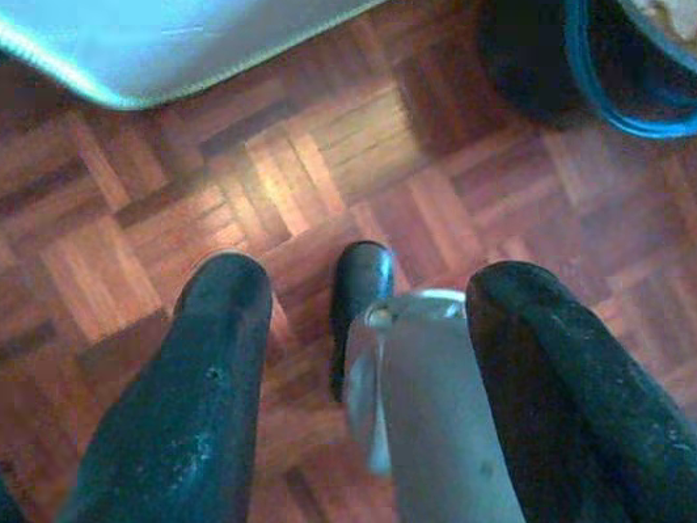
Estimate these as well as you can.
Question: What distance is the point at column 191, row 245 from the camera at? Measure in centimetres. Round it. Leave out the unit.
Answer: 63

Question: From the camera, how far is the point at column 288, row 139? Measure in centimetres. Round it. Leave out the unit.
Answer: 63

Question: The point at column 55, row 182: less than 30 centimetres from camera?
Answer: no

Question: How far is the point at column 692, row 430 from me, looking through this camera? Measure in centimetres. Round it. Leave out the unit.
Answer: 6

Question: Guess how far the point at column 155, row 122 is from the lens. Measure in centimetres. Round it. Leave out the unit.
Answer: 61

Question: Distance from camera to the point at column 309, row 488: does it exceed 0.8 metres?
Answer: no

